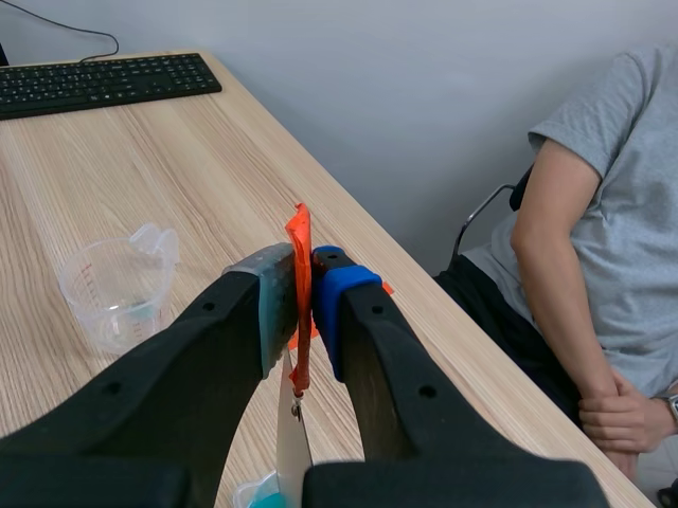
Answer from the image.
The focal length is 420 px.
How far apart, point to point, are pixel (380, 384) and pixel (334, 421) (centimetres)? Tell me briefly. Roughly 37.7 centimeters in a straight line.
What is the distance between the camera and pixel (49, 175) (centimetres)? Tell me briefly. Approximately 54.5 centimeters.
depth check: pixel (185, 358) beyond pixel (382, 76)? Write 1 for yes and 0 for no. 0
Tell me the distance between pixel (324, 447) and pixel (185, 358). [centimetres] Tell me briefly. Around 36.9 centimeters.
Is it more than 90 centimeters from the camera to pixel (157, 223)? Write 1 for yes and 0 for no. 0
Is pixel (380, 384) nearer than 5 centimeters to the camera or not? Write 1 for yes and 0 for no. 0
Let me know the depth of pixel (324, 447). [centimetres] Tell me briefly. It's about 40.0 centimeters away.
Give me the depth of pixel (334, 421). [centimetres] Tell me briefly. About 41.8 centimeters from the camera.
